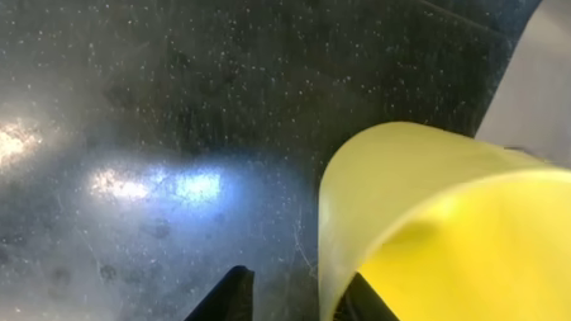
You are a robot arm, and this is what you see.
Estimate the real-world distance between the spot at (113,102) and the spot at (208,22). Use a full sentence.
The real-world distance between the spot at (113,102) and the spot at (208,22) is approximately 4.2 cm.
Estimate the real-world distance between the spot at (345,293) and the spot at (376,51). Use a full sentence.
The real-world distance between the spot at (345,293) and the spot at (376,51) is approximately 9.6 cm.
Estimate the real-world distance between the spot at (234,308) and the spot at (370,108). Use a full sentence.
The real-world distance between the spot at (234,308) and the spot at (370,108) is approximately 10.1 cm.
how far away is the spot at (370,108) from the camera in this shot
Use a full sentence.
From the viewpoint of this photo, the spot at (370,108) is 15.8 cm away.
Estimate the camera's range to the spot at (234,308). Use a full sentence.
Measured from the camera, the spot at (234,308) is 8.2 cm away.
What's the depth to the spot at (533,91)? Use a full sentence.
The spot at (533,91) lies at roughly 17.2 cm from the camera.
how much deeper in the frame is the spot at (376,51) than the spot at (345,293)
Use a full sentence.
Seen from the camera, the spot at (376,51) lies further off than the spot at (345,293) by about 6.4 cm.
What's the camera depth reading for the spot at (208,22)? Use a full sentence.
Measured from the camera, the spot at (208,22) is 13.7 cm away.
